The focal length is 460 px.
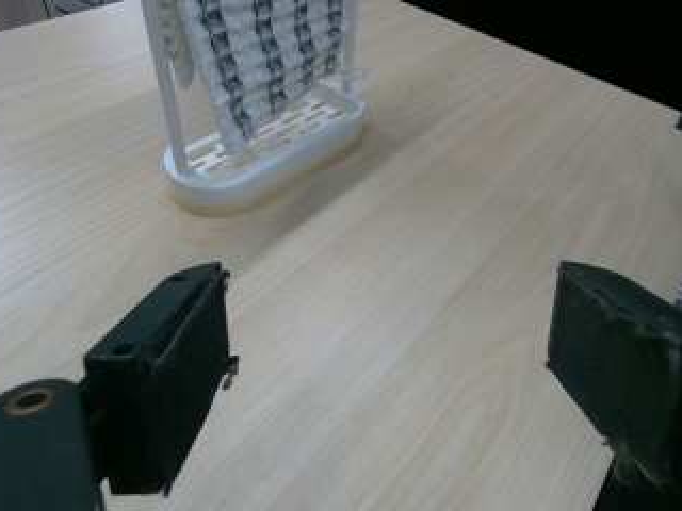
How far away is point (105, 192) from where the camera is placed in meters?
0.310

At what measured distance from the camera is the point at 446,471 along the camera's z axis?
0.681ft

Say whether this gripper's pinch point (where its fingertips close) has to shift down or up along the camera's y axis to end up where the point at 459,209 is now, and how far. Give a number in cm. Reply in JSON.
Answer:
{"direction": "up", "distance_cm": 4.0}

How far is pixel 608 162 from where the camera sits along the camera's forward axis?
1.255ft

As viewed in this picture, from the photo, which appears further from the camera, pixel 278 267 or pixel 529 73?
pixel 529 73

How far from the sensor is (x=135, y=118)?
0.368m

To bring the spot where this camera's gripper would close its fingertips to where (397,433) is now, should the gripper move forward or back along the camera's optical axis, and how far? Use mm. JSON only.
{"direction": "forward", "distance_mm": 104}

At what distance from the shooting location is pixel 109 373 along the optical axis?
2.48 inches

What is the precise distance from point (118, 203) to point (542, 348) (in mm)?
276

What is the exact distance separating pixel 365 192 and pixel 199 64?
149 millimetres

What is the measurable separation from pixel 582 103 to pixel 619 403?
0.450 meters

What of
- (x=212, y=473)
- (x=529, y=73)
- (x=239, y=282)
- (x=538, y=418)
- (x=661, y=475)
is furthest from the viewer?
(x=529, y=73)

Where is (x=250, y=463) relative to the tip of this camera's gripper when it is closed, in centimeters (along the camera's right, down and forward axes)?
(-5.3, 8.4, 9.1)

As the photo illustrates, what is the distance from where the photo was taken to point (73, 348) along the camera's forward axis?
0.234 meters

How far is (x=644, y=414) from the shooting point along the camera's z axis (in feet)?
0.228

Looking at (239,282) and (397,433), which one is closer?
(397,433)

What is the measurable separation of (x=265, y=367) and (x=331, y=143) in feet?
0.580

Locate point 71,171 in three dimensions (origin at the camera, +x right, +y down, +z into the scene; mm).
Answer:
(-185, -58, 321)

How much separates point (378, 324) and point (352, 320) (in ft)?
0.047

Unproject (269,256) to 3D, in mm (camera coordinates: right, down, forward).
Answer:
(-43, 1, 284)

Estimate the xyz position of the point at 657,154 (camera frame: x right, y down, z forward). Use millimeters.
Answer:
(280, -89, 398)

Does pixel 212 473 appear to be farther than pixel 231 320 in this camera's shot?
No

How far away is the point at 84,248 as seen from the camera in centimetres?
27.6

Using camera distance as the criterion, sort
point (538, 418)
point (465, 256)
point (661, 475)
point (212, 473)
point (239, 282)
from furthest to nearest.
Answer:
1. point (465, 256)
2. point (239, 282)
3. point (538, 418)
4. point (212, 473)
5. point (661, 475)

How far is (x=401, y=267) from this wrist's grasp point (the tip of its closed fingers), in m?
0.176

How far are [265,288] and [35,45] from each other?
0.359m

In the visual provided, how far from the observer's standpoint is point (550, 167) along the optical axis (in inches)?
14.67
